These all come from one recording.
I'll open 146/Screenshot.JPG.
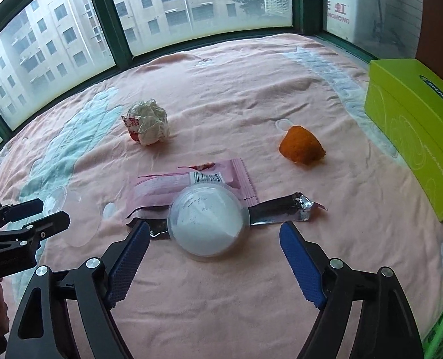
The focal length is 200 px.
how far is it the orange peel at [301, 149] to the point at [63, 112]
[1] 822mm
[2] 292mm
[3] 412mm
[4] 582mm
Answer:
4
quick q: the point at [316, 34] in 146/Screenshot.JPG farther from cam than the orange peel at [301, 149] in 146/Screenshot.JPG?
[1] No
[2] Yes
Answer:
2
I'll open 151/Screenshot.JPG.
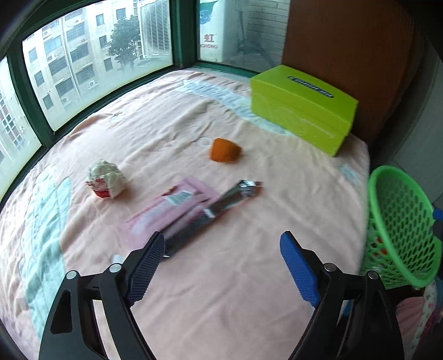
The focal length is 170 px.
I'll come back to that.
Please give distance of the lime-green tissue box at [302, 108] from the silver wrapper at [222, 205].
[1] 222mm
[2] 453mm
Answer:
1
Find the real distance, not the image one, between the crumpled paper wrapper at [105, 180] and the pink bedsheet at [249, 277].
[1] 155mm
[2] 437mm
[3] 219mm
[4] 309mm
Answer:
3
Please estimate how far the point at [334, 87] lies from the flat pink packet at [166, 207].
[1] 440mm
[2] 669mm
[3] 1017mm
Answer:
1
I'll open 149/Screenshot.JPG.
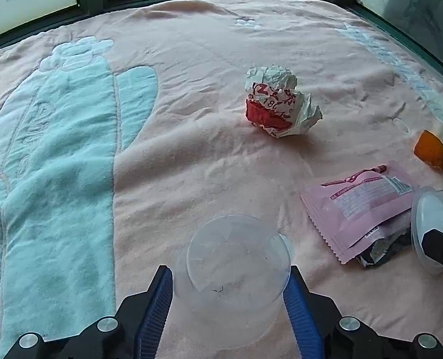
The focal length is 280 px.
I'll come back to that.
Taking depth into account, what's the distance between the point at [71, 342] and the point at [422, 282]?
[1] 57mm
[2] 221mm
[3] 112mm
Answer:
2
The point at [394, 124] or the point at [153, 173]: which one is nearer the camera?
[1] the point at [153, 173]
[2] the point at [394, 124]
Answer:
1
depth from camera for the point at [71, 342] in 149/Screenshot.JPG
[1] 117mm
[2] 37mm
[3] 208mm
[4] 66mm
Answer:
4
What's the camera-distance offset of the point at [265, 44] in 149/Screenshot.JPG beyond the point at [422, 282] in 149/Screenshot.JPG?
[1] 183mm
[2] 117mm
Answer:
1
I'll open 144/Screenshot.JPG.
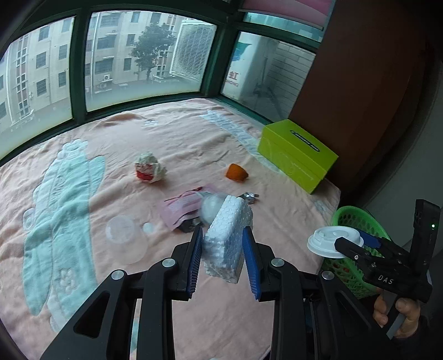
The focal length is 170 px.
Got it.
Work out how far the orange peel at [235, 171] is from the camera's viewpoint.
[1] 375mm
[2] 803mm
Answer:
1
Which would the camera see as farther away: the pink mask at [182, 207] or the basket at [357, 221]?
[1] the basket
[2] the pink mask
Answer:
1
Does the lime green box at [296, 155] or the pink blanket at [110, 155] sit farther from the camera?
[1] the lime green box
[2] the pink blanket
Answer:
1
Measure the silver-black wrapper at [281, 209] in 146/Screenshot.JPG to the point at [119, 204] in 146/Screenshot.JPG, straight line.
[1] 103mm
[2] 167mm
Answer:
2
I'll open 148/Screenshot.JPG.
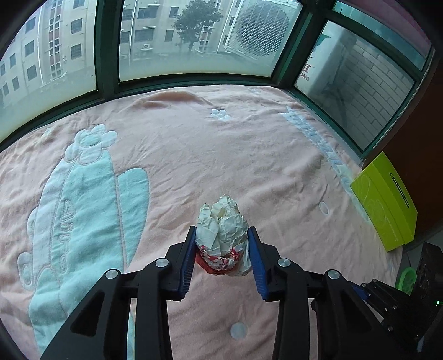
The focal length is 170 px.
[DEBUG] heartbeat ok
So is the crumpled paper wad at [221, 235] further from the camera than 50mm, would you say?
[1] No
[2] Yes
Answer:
2
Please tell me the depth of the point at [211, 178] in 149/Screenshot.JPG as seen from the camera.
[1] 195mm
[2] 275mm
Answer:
1
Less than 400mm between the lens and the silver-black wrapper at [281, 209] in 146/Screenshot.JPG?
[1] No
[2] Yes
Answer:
2
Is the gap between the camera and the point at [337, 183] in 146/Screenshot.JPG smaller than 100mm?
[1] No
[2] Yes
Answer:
1
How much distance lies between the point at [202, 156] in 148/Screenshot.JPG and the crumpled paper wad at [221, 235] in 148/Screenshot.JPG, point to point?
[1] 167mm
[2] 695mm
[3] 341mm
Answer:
1
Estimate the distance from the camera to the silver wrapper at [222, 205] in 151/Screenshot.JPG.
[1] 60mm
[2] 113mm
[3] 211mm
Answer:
3
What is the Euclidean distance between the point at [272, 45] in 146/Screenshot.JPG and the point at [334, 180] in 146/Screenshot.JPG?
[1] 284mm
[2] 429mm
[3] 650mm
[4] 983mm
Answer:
2
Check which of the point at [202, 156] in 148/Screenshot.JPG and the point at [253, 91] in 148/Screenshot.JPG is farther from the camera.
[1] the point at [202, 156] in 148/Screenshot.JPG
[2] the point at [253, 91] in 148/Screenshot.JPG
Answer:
2
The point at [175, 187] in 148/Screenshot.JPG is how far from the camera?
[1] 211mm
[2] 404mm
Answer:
1
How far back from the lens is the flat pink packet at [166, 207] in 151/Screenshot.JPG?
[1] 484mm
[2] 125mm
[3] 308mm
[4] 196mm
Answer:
4
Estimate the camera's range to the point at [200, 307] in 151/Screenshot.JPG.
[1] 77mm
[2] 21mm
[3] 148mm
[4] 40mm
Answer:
3
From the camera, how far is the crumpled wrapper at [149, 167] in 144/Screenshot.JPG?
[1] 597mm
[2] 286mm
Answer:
2
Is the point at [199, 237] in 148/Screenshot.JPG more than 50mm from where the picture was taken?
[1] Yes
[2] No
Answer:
1
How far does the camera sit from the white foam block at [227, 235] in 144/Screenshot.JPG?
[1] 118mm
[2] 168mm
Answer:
1
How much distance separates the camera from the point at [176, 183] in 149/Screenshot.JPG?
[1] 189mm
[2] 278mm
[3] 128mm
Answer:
1
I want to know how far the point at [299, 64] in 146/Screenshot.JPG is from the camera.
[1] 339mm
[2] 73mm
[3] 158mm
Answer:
1
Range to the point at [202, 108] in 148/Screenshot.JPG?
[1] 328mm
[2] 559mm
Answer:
1
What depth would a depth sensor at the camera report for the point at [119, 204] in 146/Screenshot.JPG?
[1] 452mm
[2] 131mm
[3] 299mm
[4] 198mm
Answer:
4
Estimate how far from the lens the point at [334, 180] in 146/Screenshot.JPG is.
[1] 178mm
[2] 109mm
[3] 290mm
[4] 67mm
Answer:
1
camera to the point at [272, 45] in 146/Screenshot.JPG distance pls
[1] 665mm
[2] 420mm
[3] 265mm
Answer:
2
